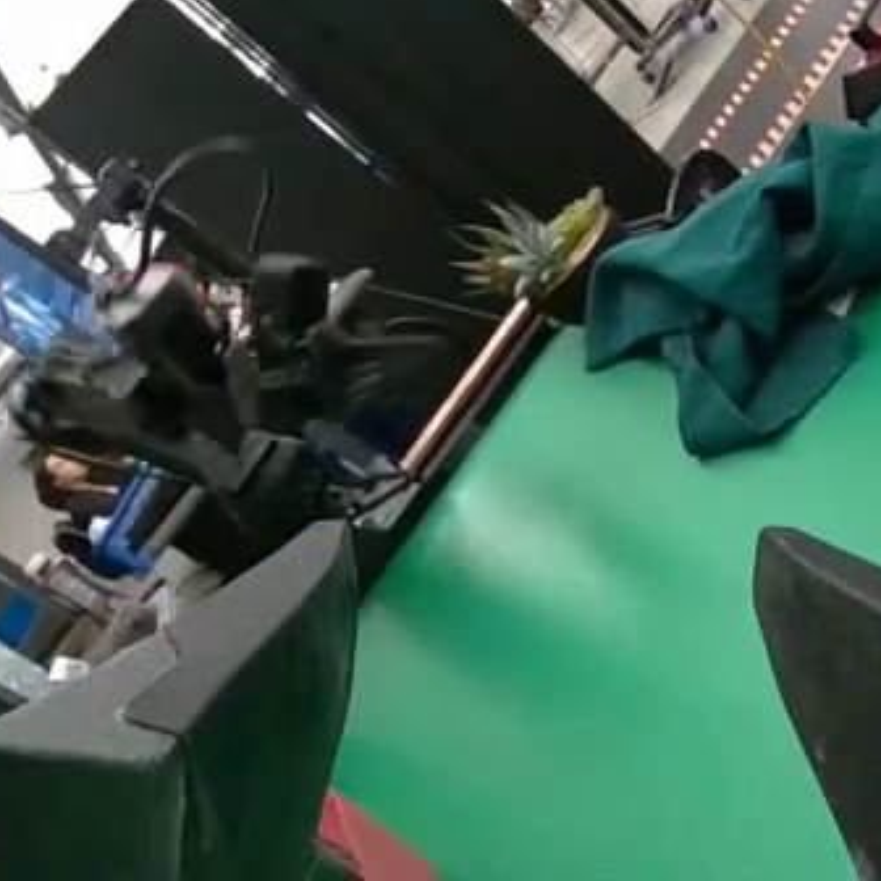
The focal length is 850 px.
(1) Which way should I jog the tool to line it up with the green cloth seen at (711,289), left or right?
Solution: right
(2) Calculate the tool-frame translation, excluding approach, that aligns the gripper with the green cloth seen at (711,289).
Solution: right by 11.2 cm; down by 4.1 cm
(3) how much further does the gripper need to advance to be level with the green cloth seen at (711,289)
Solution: 35.2 cm
